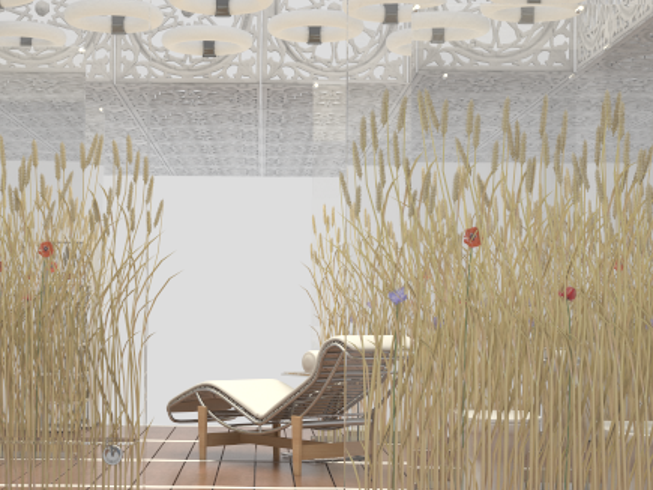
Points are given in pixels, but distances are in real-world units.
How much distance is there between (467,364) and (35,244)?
217 centimetres

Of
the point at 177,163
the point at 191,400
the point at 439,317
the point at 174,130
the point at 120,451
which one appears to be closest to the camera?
the point at 439,317

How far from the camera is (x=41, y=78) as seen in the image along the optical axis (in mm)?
5862

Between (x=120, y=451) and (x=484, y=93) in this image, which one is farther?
(x=120, y=451)

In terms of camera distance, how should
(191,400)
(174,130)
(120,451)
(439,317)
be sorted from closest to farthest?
1. (439,317)
2. (120,451)
3. (191,400)
4. (174,130)

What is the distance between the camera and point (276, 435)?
8741 mm

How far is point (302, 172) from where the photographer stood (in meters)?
17.8

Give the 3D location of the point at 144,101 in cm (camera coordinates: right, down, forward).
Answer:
(-81, -64, 588)

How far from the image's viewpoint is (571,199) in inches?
184

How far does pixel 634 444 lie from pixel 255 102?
7709 millimetres

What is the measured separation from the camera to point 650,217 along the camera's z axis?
15.4 ft

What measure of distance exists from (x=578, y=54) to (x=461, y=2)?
45cm

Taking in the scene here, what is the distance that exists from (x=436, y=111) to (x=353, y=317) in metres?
0.77

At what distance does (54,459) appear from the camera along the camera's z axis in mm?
5784

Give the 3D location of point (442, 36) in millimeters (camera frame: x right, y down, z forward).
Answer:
(401, -726, 4689)

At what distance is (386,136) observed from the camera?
184 inches

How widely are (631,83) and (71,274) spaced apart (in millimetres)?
2548

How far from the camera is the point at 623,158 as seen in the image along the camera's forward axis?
4699 mm

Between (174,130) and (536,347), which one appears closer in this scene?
(536,347)

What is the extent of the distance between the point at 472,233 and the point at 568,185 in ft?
1.22

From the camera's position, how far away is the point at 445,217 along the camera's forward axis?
4.66m

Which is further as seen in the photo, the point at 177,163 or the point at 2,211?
the point at 177,163

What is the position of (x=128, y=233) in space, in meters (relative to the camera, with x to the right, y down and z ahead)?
(-0.88, -0.05, 5.85)
